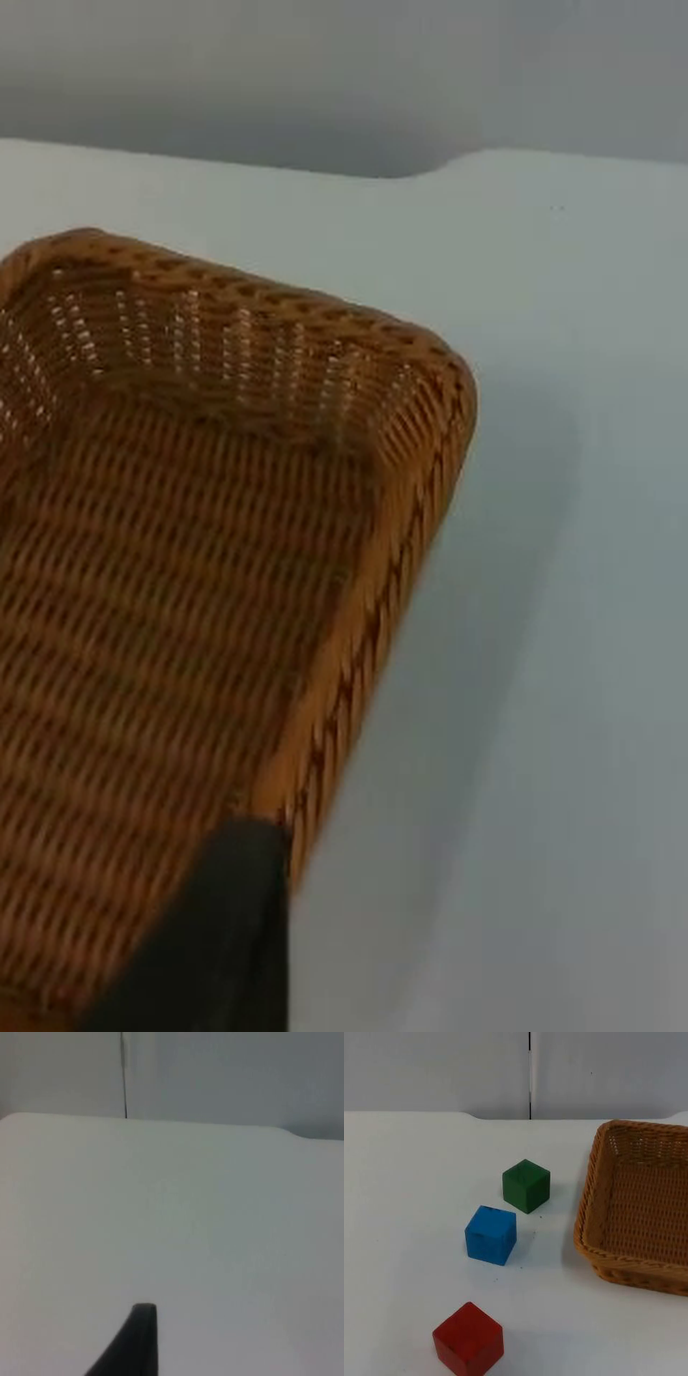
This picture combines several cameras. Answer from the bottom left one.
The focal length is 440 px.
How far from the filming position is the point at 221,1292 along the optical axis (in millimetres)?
534

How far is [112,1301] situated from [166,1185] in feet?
0.688

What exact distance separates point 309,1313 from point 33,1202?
39.5cm

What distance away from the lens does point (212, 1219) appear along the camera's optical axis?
61.6 centimetres

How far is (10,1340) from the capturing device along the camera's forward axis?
1.571 ft

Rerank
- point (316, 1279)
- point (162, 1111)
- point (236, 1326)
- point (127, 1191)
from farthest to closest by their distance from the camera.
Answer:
1. point (162, 1111)
2. point (127, 1191)
3. point (316, 1279)
4. point (236, 1326)

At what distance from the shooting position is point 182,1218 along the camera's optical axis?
0.615 metres

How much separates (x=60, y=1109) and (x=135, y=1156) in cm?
17.1

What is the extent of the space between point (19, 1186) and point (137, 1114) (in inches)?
9.46

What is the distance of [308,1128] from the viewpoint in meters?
0.772

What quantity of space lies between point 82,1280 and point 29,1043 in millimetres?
378

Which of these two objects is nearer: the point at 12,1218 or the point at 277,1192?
the point at 12,1218

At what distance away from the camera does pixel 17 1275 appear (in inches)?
21.12

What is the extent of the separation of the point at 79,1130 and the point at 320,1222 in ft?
1.355

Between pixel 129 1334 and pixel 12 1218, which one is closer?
pixel 129 1334

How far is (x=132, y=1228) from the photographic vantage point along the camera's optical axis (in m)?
0.598

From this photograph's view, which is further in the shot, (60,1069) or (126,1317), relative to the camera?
(60,1069)

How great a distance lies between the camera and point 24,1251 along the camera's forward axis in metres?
0.562

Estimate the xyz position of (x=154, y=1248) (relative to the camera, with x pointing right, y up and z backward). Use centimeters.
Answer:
(-2.3, -5.9, -57.5)

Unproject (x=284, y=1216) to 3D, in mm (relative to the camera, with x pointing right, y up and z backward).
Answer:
(160, -18, -625)

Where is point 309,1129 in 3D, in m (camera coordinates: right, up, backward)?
(0.239, 0.130, -0.773)

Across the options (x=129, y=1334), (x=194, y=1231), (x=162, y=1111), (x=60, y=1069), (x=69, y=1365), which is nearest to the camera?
(x=129, y=1334)

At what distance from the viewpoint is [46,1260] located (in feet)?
1.822
